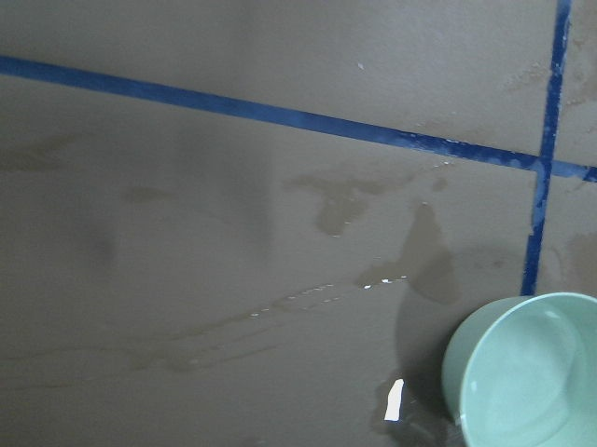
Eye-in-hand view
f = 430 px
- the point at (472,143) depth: 27.6 centimeters
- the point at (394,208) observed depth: 27.1 centimeters
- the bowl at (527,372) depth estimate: 27.8 centimeters
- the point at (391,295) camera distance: 27.2 centimeters
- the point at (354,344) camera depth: 27.0 centimeters
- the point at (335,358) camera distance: 26.9 centimeters
